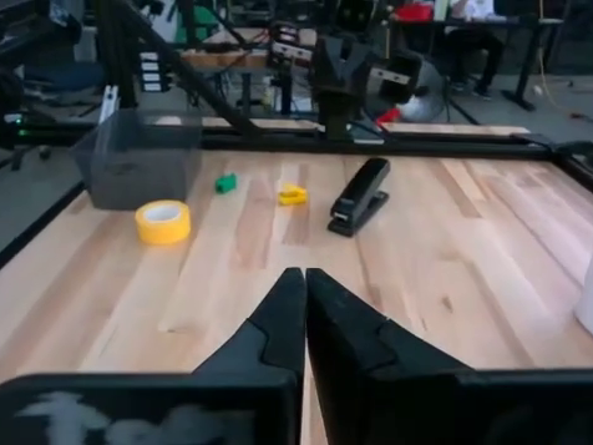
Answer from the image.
(1) Please determine whether the point at <317, 56> is closer to the camera than the point at <228, 187>.
Solution: Yes
(2) Which is nearest the camera out of the point at <477, 28> and the point at <411, 291>? Reply in plain English.
Solution: The point at <411, 291> is closer to the camera.
(3) What's the camera depth reading for the point at <260, 200>? Reply in plain English.
Solution: The depth is 0.55 m.
